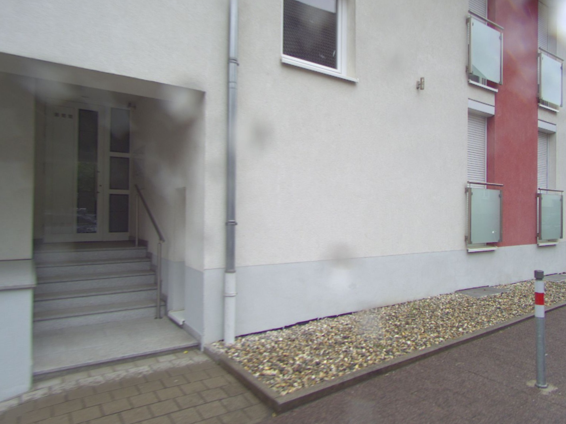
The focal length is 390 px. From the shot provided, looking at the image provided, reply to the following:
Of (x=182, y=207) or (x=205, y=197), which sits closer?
(x=205, y=197)

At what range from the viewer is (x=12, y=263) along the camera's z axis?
481cm

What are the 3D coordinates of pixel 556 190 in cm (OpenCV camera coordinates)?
(614, -47, 867)

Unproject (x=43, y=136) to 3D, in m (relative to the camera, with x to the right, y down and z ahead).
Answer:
(-3.91, -1.20, 6.53)

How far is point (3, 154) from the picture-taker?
15.9 ft

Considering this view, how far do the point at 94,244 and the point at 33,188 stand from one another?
1.67m

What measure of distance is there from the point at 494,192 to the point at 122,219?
6.89 meters

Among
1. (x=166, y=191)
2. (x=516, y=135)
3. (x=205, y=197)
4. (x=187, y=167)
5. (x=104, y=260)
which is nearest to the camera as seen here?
(x=205, y=197)

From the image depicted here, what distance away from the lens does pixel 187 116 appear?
4.69 metres

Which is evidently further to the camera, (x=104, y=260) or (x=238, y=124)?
(x=104, y=260)

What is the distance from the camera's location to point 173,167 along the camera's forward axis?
5.13 metres

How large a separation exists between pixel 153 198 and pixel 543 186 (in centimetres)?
761

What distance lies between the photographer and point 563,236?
343 inches

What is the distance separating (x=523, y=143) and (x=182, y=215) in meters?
6.86

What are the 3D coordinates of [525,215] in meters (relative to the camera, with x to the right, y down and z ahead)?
(4.90, 0.06, 7.82)

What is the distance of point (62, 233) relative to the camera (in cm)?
674

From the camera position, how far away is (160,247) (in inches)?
222

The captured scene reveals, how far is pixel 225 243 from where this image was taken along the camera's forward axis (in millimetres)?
4302

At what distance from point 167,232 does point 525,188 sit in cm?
696

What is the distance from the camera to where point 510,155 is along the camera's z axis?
24.5 feet

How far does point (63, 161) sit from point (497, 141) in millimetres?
7771

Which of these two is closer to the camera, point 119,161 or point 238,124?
point 238,124

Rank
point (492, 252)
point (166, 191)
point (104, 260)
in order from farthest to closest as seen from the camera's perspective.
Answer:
point (492, 252) > point (104, 260) > point (166, 191)
